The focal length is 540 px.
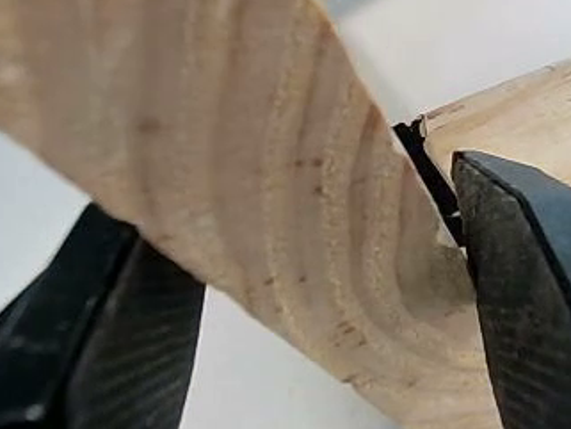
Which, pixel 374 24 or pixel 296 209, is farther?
pixel 374 24

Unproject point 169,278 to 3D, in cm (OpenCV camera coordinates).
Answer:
(-1.5, 0.8, 7.3)

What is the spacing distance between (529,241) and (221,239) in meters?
0.04

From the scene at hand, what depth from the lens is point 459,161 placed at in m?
0.09

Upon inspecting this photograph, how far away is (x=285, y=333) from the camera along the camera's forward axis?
8.0cm

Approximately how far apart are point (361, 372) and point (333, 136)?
4.3cm

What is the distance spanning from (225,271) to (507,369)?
0.133 feet

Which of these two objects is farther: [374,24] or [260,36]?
[374,24]

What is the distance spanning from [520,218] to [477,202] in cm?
1.4

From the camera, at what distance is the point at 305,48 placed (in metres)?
0.06

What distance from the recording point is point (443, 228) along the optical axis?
0.08 meters

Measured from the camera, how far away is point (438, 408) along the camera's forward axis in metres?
0.11

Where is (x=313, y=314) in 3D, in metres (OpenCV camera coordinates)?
(0.004, 0.014, 0.080)

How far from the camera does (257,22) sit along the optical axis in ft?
0.20

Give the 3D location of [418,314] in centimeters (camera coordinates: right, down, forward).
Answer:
(2.2, 1.6, 8.9)

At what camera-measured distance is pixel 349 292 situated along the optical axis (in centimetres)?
8.1

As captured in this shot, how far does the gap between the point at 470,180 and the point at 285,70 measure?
0.124 ft

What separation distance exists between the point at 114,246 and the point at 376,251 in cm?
3.6

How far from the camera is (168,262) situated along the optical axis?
7.3 centimetres

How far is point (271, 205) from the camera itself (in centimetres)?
6.9
